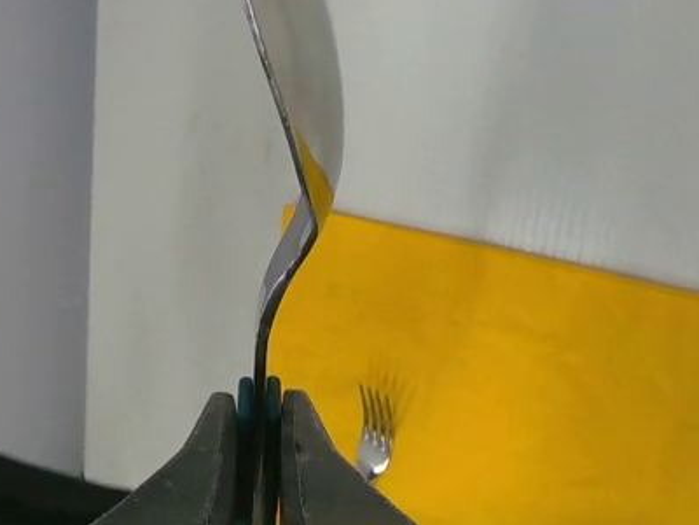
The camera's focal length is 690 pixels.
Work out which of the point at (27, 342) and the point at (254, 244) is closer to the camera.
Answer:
The point at (254, 244).
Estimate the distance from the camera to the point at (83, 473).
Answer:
743 millimetres.
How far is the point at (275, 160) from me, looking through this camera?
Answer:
474 millimetres.
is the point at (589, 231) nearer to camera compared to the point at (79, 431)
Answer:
Yes.
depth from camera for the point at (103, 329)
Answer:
655 millimetres.
